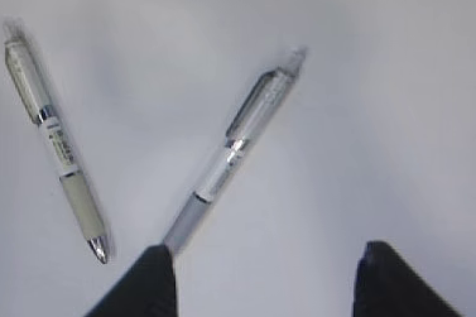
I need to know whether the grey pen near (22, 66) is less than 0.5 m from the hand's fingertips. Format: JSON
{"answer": true}
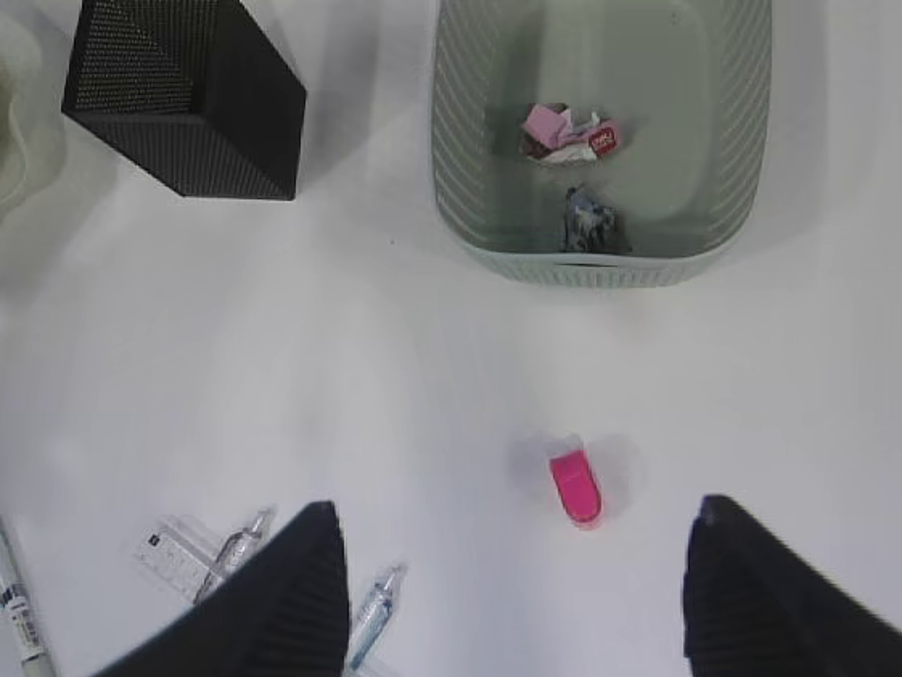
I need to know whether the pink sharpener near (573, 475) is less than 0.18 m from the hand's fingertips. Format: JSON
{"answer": false}
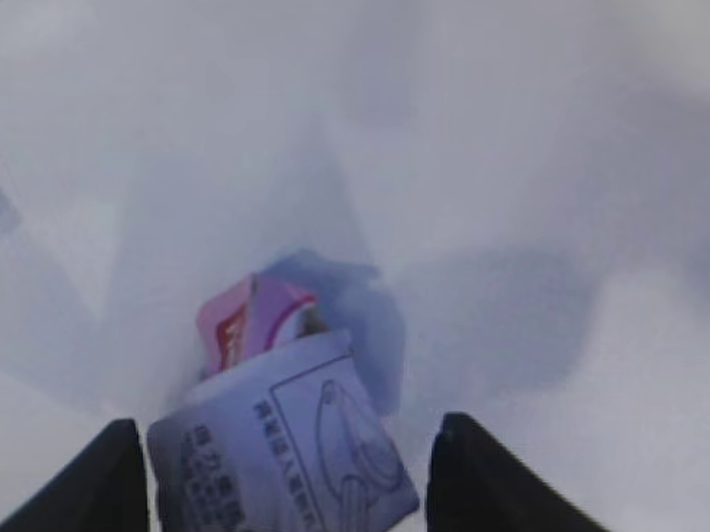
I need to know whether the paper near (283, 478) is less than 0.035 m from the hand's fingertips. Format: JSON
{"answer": true}
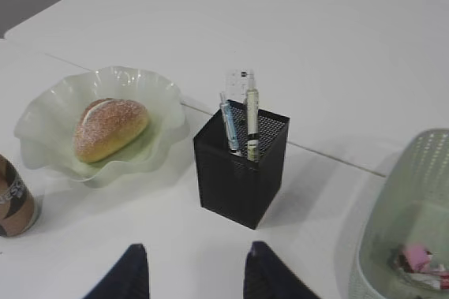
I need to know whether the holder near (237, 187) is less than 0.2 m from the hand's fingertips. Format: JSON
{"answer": false}
